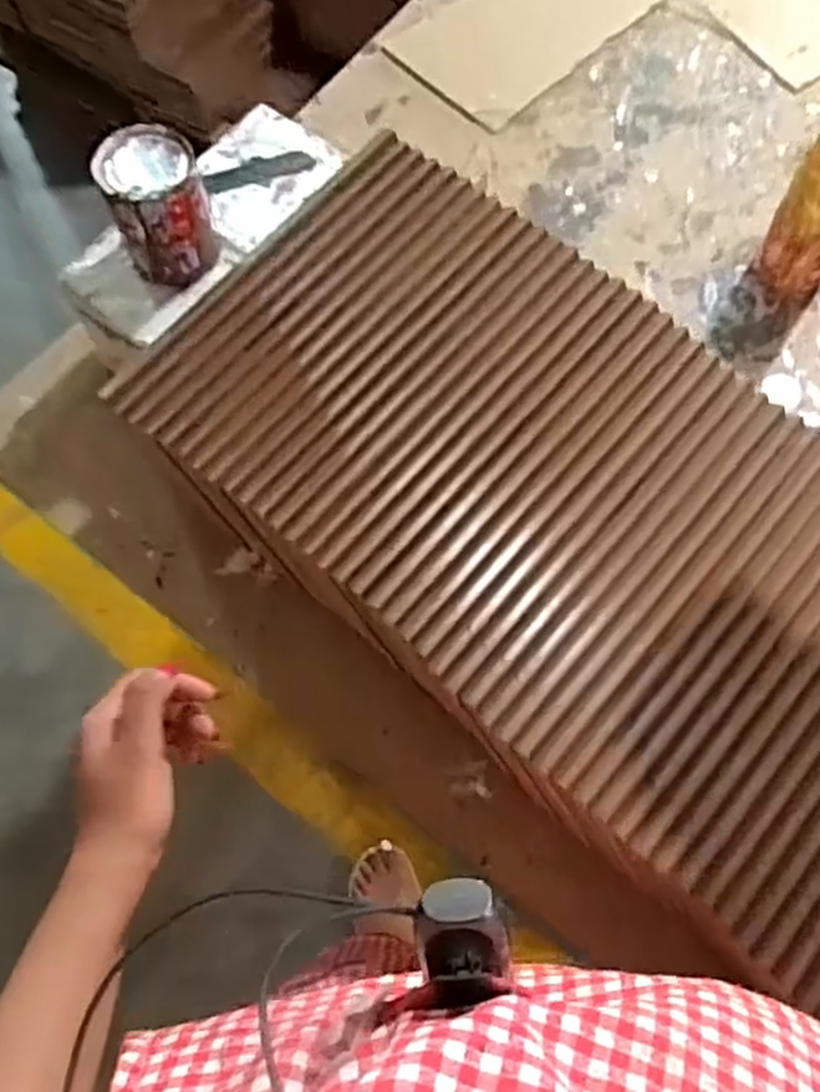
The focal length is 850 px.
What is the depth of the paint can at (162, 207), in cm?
57.4
